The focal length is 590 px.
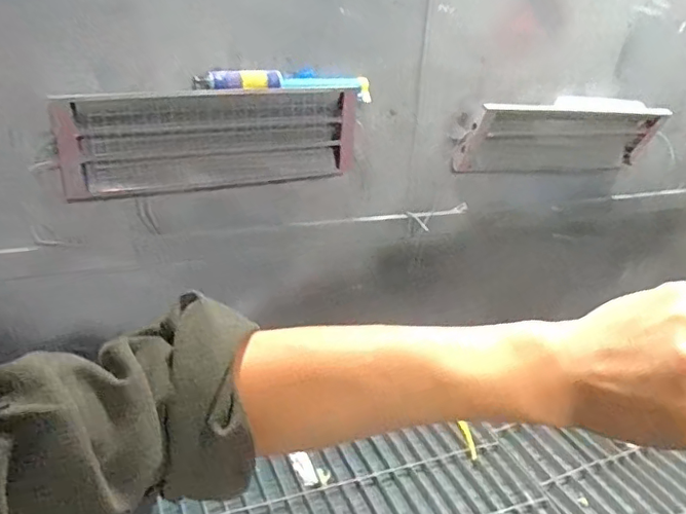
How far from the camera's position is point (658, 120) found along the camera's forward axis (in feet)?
5.501

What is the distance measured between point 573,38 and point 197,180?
114.1 centimetres

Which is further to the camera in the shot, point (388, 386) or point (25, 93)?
point (25, 93)

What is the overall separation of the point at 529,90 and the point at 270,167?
34.40 inches

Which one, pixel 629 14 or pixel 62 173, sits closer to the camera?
pixel 62 173

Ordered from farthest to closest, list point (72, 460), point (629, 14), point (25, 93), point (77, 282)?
point (629, 14) → point (77, 282) → point (25, 93) → point (72, 460)

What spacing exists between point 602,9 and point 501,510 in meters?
1.347

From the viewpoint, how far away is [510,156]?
1.619m

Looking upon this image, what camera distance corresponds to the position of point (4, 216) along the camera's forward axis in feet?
3.973

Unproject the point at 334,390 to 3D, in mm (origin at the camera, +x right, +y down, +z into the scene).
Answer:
(-5, 75, 330)

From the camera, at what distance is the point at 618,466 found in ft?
4.747

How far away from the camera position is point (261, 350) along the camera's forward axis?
1.108 ft

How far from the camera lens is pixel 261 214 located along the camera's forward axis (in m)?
1.405

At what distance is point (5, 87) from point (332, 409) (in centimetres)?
104.7

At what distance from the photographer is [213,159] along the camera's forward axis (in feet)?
4.167

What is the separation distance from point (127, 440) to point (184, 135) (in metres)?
1.006

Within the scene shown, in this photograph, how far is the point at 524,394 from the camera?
0.303 meters

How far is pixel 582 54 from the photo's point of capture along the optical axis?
1696mm

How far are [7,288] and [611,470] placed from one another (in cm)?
145.9

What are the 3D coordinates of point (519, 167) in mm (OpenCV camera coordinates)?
(501, -256, 1667)

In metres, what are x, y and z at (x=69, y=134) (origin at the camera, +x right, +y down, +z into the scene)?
(-0.535, -0.240, 1.145)

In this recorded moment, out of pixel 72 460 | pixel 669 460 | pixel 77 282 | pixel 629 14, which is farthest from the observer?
pixel 629 14

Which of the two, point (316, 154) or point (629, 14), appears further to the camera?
point (629, 14)
